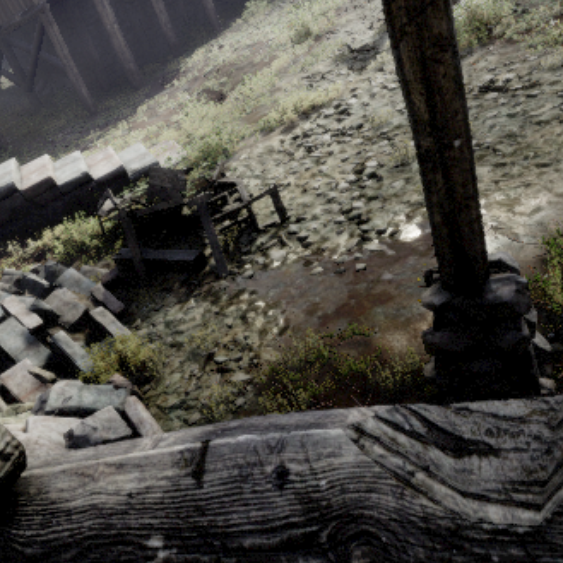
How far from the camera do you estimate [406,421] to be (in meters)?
1.43

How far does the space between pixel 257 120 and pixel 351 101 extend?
2305 millimetres

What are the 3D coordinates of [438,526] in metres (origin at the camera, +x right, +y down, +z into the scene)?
(0.32, 0.52, 1.17)

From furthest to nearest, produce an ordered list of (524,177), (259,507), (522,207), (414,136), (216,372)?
(524,177)
(522,207)
(216,372)
(414,136)
(259,507)

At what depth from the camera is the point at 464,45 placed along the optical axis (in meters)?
11.4

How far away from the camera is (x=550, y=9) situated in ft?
35.9

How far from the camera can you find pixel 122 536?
1353 millimetres

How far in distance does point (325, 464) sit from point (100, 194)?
1161 cm

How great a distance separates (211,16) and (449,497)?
25910 millimetres

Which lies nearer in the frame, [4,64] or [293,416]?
[293,416]

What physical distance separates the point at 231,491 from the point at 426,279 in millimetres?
3078

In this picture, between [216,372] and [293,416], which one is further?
[216,372]

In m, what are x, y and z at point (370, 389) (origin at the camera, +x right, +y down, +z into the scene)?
(0.77, 0.99, 5.05)

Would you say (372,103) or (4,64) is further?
(4,64)

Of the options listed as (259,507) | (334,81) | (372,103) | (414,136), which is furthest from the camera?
(334,81)

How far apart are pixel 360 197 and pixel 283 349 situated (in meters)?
3.03

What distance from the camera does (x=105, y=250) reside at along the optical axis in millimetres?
9793

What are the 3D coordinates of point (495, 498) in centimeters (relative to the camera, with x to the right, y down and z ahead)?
(44, 46, 120)

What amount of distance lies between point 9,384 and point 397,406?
6.02 metres

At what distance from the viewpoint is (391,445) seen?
133 cm

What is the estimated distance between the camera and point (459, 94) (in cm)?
311

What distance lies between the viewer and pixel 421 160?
3.34m

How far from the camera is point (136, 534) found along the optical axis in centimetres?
134
